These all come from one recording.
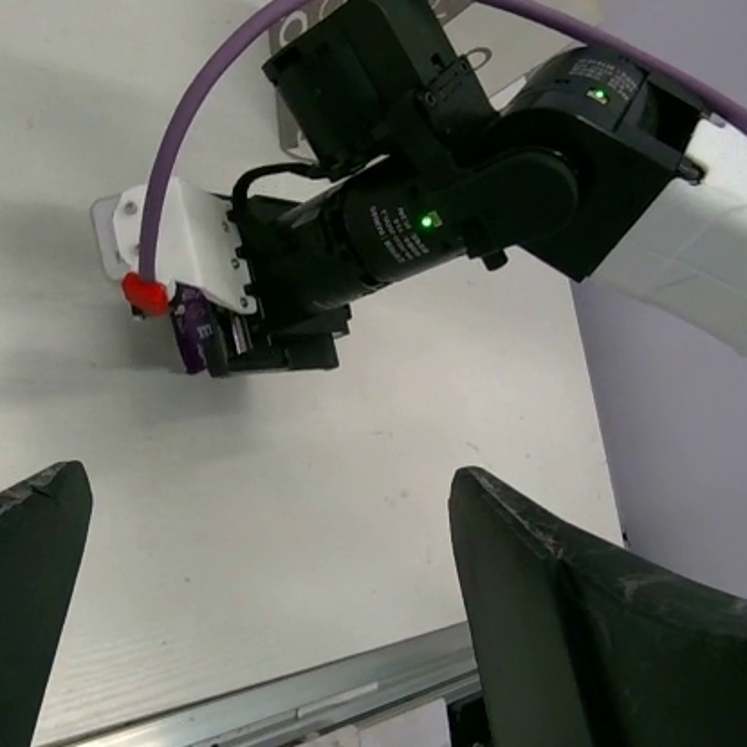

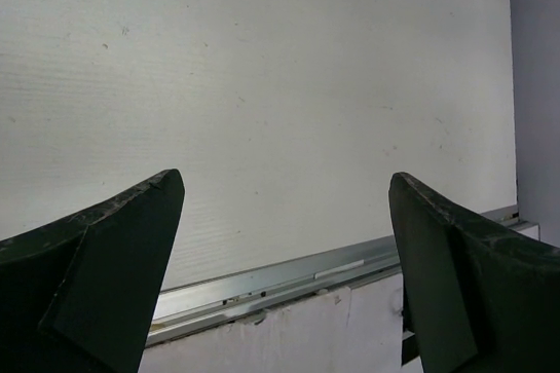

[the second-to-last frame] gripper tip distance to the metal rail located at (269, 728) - 35.1 cm
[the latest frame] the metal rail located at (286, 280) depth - 39.5 cm
